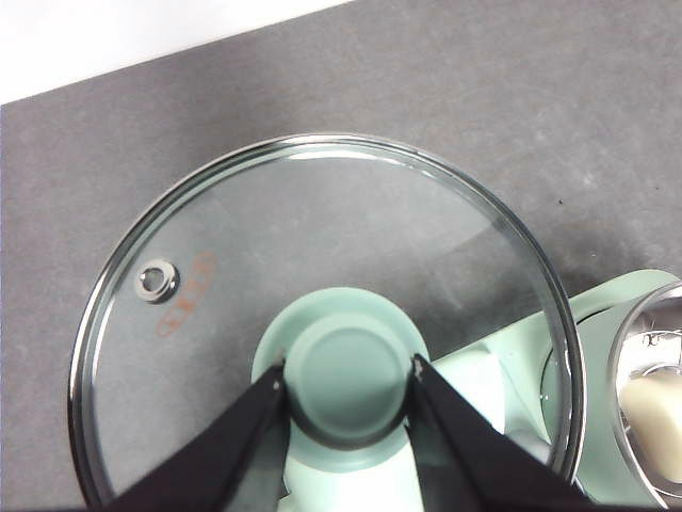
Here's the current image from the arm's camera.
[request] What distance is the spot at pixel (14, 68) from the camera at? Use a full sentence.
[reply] Looking through the camera, the spot at pixel (14, 68) is about 455 millimeters away.
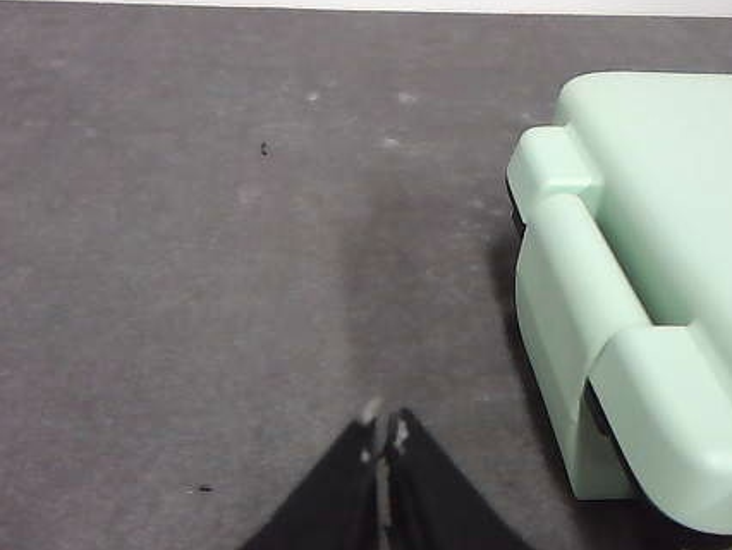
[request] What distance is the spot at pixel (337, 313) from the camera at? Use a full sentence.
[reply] Looking through the camera, the spot at pixel (337, 313) is about 334 millimeters away.
